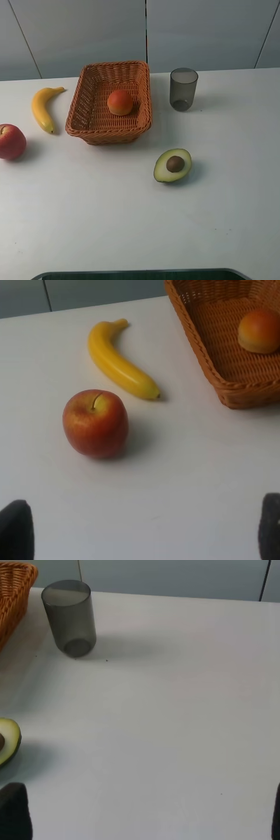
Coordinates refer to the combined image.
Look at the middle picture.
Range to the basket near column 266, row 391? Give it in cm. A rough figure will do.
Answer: It's about 44 cm away.
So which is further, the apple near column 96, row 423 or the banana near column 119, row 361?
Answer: The banana.
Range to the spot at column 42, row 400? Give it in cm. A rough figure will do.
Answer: Roughly 52 cm from the viewpoint.
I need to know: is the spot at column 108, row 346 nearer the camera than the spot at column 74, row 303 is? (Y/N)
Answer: Y
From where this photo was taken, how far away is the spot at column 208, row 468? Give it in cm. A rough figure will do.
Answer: Approximately 45 cm.
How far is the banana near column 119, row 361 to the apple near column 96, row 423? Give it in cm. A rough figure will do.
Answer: The distance is about 15 cm.
